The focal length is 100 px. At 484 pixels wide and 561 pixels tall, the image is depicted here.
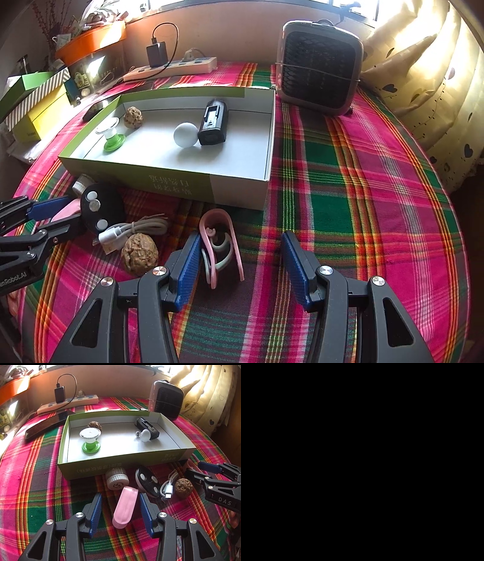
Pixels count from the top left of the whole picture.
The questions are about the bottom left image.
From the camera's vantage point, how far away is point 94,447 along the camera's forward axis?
0.171 meters

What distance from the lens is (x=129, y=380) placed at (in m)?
0.425

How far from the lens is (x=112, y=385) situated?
0.432 meters

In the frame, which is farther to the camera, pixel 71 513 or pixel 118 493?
pixel 118 493

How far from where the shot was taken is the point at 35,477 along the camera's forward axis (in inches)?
5.03

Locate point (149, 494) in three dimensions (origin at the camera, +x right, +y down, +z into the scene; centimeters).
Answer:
(3.4, 3.7, 11.5)

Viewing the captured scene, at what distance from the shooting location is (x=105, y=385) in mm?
425

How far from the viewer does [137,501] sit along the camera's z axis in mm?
126

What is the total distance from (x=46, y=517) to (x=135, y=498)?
0.114m

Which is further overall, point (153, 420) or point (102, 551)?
point (153, 420)

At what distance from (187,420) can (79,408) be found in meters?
0.470

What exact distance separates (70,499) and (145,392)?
0.619m

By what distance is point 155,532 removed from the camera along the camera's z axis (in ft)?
0.199

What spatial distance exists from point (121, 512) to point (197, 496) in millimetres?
140

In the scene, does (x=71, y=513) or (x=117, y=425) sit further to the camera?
(x=117, y=425)

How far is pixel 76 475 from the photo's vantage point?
0.427 ft

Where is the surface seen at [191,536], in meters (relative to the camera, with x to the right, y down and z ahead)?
(0.049, 0.049, 0.045)
